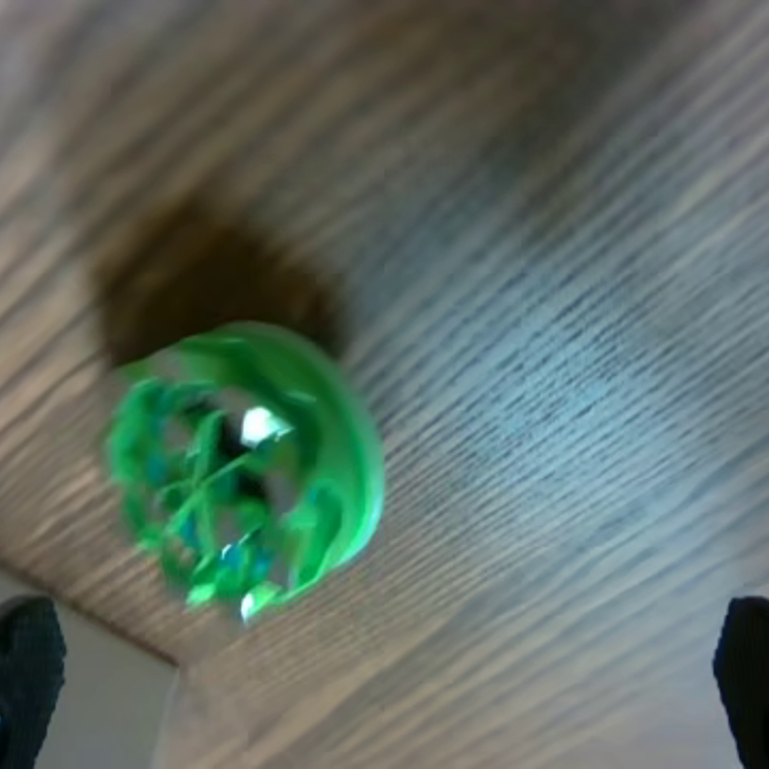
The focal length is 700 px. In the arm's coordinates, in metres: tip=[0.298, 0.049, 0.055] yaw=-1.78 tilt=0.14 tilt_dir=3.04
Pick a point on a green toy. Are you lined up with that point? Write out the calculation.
Green toy: at (244, 441)
Where the gripper would land: (376, 483)
Gap right in the picture ~ -0.022 m
Gap up in the picture ~ 0.011 m
Picture right, in the arm's axes = (cos(yaw), sin(yaw)) = (cos(-1.78), sin(-1.78)) = (-0.208, -0.978)
Picture up, in the arm's axes = (-sin(yaw), cos(yaw)) = (0.978, -0.208)
Move = gap right * picture right + gap up * picture up = -0.022 * (-0.208, -0.978) + 0.011 * (0.978, -0.208) = (0.015, 0.019) m
Target = tip + move = (0.298, 0.049) + (0.015, 0.019) = (0.313, 0.068) m
Length of the move = sqrt(0.015**2 + 0.019**2) = 0.024 m
Lined up (within 0.02 m)? 0.024 >= 0.02, so no
